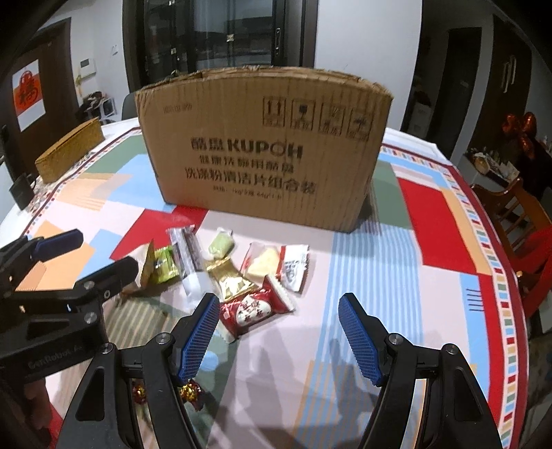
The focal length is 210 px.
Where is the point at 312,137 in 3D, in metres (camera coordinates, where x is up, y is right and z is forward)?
(0.076, 0.025, 0.148)

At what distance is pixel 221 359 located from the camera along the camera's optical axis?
0.452 feet

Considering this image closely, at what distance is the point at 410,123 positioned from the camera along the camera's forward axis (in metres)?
2.472

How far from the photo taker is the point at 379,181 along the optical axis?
29.9cm

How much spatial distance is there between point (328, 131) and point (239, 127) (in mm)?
70

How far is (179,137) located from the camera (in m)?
0.167

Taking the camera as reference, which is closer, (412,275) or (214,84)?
(214,84)

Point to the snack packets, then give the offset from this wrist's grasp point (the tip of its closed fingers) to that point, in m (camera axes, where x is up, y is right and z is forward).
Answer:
[231,279], offset (0.001, -0.042, 0.046)

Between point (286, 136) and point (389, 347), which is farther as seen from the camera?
point (286, 136)

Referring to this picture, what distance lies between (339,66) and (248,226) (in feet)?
4.068

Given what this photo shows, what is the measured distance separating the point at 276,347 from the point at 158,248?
15.8 cm

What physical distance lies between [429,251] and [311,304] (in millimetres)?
163

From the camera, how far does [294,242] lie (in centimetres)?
21.3

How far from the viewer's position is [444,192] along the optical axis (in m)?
0.302

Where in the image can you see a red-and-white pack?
(255,306)

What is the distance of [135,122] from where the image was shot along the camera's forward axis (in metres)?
0.587

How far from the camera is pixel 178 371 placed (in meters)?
0.061

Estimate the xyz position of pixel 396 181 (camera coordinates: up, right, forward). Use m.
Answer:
(0.093, 0.193, 0.305)

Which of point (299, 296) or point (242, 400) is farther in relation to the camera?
point (299, 296)
